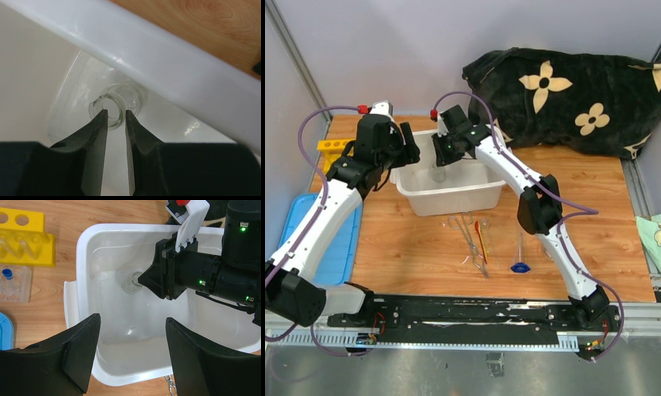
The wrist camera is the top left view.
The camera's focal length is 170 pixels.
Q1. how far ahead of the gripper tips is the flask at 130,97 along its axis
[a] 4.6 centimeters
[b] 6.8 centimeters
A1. a

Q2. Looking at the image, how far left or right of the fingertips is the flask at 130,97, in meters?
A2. 0.015 meters to the right

